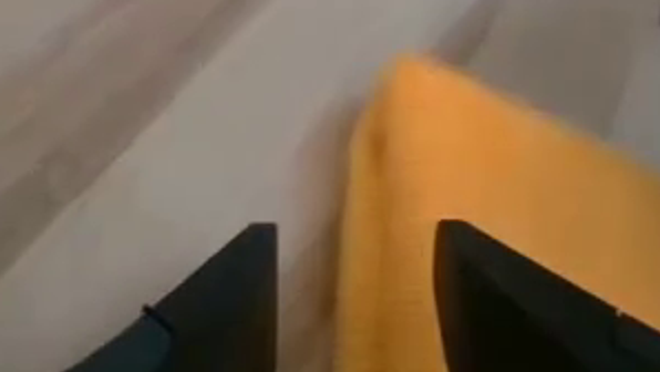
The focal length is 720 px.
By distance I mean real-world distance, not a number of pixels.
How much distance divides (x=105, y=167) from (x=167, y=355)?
61mm

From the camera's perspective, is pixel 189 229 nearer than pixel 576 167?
Yes

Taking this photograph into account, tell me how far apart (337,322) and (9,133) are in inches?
2.59

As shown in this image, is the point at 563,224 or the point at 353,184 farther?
the point at 563,224

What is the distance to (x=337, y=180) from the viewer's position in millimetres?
145

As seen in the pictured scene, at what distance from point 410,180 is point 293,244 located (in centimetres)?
2.9

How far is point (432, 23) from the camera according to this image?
0.181 meters

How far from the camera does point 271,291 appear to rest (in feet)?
0.284

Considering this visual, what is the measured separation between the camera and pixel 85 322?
108 millimetres

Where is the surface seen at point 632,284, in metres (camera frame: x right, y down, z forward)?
(0.071, 0.023, 0.176)

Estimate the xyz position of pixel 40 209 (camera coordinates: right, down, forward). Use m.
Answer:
(-0.045, 0.004, 0.110)

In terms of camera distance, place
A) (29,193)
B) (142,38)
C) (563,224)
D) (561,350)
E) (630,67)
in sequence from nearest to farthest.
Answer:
(561,350) < (29,193) < (142,38) < (563,224) < (630,67)

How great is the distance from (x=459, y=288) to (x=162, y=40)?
7.4 cm

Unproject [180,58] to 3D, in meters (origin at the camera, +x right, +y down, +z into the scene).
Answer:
(-0.029, -0.024, 0.134)

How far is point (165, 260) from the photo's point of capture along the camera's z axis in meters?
0.119

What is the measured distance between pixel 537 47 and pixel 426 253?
90 mm

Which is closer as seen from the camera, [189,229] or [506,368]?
[506,368]

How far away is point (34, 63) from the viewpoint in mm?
117

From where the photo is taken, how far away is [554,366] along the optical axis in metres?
0.070

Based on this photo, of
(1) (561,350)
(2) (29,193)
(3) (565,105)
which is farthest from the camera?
(3) (565,105)

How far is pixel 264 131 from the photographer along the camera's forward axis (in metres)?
0.139

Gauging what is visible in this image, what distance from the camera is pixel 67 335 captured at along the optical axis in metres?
0.106
